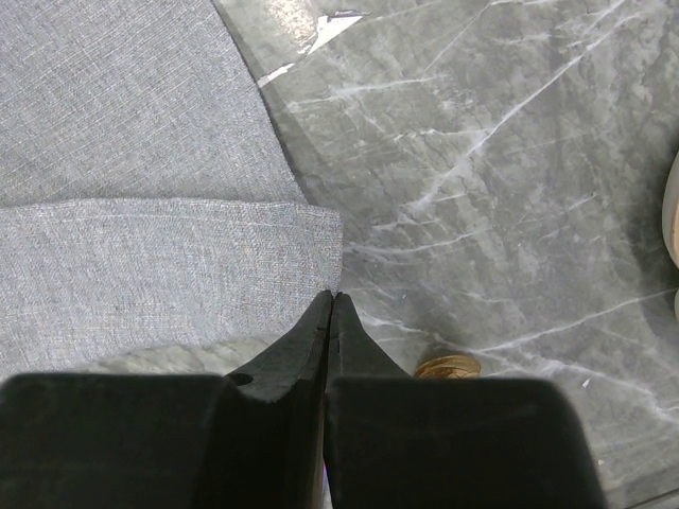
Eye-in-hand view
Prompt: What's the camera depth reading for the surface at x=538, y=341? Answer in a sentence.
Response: It's roughly 255 mm from the lens.

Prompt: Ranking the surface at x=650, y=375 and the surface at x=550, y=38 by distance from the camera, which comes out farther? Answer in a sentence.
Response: The surface at x=650, y=375 is deeper.

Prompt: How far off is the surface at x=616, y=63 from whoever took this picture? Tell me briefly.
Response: 199 mm from the camera.

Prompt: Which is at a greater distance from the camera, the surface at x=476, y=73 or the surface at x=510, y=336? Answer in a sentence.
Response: The surface at x=510, y=336 is the farther one.

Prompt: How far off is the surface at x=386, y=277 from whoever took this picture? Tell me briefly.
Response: 232 mm from the camera.

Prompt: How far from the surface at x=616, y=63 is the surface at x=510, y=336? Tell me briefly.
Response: About 155 mm apart.

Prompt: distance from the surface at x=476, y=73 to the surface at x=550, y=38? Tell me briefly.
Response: Somewhere around 37 mm.

